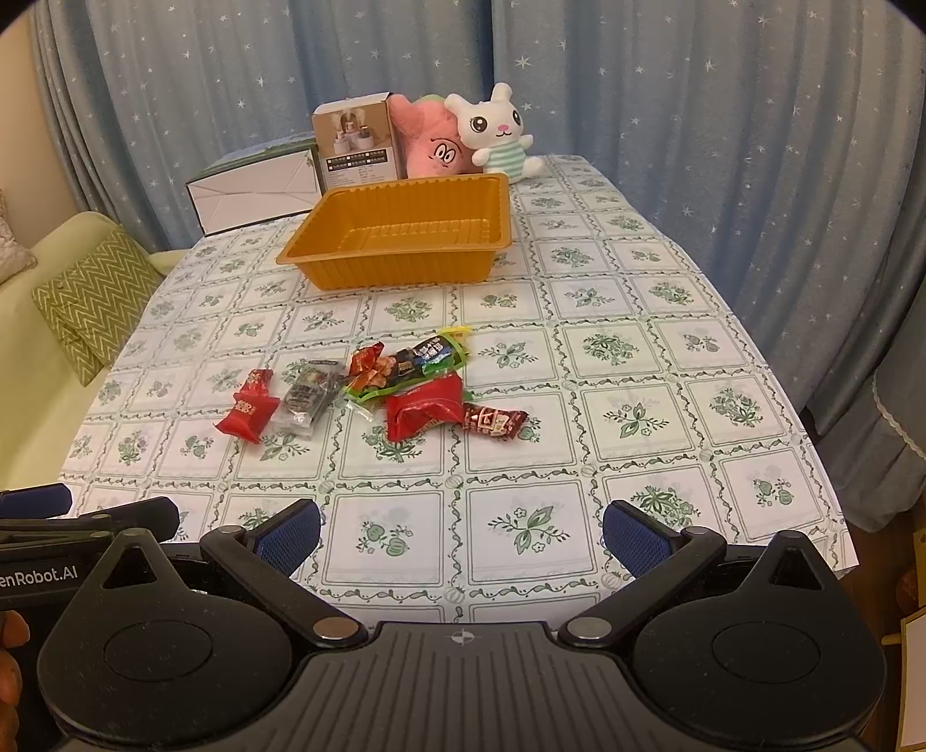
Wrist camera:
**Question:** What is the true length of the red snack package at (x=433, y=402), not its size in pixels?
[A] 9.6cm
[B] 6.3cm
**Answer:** B

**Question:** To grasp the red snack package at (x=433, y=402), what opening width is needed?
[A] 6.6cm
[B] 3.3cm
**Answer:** B

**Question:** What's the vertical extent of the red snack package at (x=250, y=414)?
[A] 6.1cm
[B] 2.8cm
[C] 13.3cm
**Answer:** B

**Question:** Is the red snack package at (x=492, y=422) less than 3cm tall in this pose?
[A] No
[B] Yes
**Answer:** B

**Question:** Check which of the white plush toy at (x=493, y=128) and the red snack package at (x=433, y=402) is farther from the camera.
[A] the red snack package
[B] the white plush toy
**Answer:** B

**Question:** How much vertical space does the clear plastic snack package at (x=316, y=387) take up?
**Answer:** 1.9cm

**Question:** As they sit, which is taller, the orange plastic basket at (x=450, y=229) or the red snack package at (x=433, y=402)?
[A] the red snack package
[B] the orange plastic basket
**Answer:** B

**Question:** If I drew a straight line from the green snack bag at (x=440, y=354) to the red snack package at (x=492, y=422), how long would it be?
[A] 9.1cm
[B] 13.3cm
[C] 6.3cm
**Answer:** A

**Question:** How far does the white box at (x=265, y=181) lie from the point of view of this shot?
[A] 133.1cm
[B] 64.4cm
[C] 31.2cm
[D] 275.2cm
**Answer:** B

